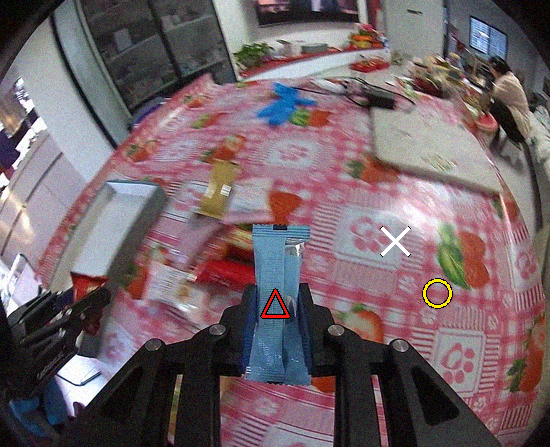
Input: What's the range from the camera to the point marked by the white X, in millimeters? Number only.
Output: 206
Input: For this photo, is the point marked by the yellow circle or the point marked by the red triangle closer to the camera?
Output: point marked by the red triangle
